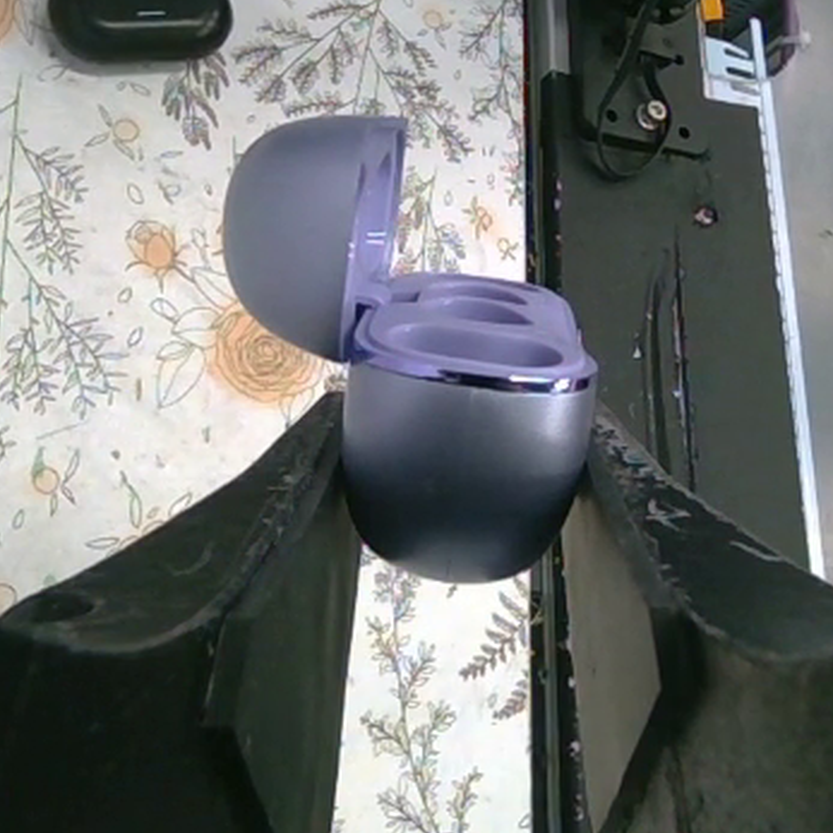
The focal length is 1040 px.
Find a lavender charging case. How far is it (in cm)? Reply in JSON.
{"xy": [474, 373], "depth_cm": 10.2}
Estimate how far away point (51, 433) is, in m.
0.343
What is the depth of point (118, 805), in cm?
4.8
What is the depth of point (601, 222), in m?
0.463
